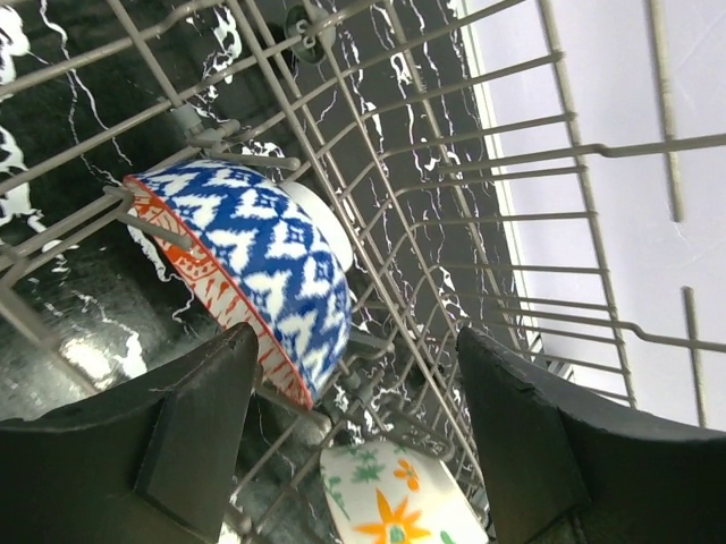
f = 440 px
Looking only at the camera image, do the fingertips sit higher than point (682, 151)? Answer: No.
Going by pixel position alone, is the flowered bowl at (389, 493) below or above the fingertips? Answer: Below.
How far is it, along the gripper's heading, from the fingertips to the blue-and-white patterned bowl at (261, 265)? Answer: 0.9 centimetres.
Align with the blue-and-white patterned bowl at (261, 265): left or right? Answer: Left.
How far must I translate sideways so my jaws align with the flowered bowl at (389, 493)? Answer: Right 1.4 centimetres.
